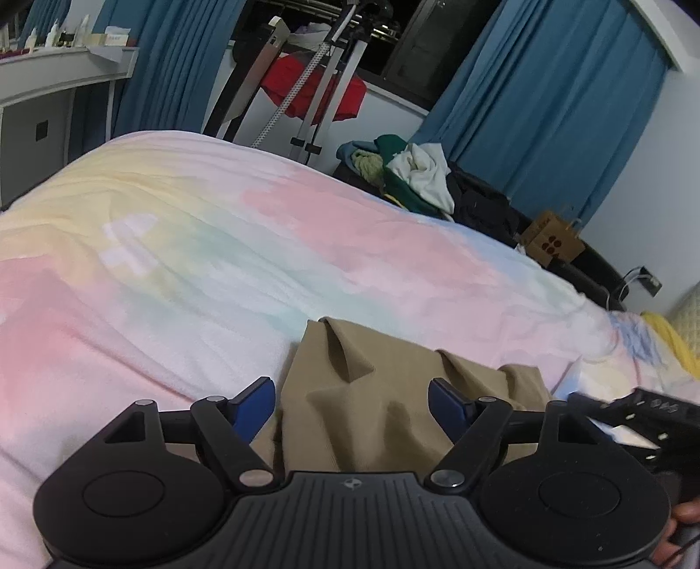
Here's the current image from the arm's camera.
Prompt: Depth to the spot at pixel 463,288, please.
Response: 0.406 m

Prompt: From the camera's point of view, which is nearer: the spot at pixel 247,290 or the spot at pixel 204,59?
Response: The spot at pixel 247,290

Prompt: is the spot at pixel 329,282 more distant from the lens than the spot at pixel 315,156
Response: No

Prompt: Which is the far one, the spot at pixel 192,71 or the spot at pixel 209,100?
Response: The spot at pixel 209,100

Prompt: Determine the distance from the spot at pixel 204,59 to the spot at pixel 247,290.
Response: 1.514 m

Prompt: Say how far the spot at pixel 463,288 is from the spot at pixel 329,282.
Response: 0.203 m

